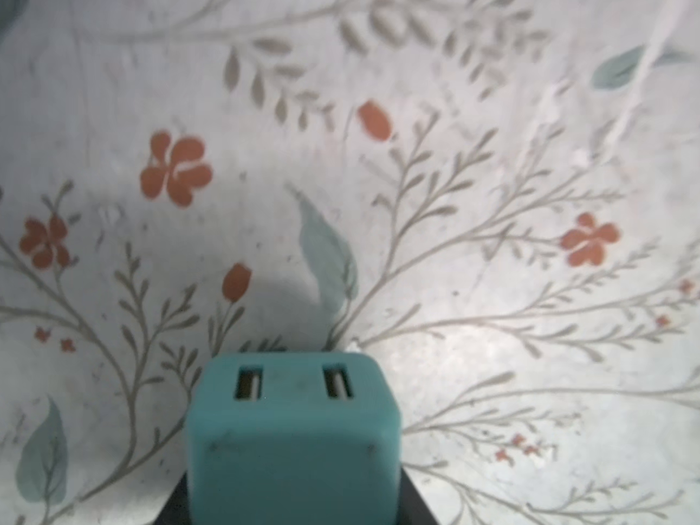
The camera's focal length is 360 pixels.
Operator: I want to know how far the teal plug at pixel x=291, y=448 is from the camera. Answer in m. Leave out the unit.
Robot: 0.065
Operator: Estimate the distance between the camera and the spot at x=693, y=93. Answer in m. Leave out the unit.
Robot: 0.102
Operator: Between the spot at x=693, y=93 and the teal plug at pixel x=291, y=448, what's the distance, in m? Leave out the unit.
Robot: 0.120
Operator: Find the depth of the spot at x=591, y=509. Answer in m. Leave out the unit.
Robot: 0.124
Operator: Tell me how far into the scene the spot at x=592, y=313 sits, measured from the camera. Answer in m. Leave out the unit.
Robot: 0.110
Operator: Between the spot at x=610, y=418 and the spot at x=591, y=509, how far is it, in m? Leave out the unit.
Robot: 0.029
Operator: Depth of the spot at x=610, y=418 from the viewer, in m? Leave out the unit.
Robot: 0.118
